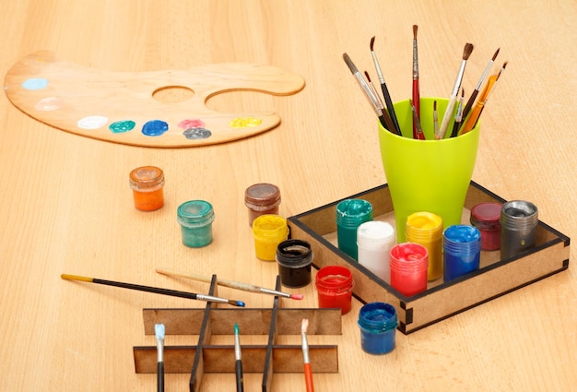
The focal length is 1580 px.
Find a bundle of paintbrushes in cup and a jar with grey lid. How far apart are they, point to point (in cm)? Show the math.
Bundle of paintbrushes in cup: pixel (428, 139), depth ≈ 150.8 cm
Jar with grey lid: pixel (517, 227), depth ≈ 143.4 cm
Gap in the image plane ≈ 11.1 cm
Depth gap = 150.8 − 143.4 = 7.4 cm
Total distance = √(gap in the image plane² + depth gap²) = √(11.1² + 7.4²) = 13.3 cm
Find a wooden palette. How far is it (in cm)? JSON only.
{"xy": [137, 101], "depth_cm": 179.6}
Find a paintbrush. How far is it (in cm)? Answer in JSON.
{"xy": [154, 291], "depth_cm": 143.5}
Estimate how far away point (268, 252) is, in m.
1.486
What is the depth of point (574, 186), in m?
1.578
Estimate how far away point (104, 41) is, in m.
1.981
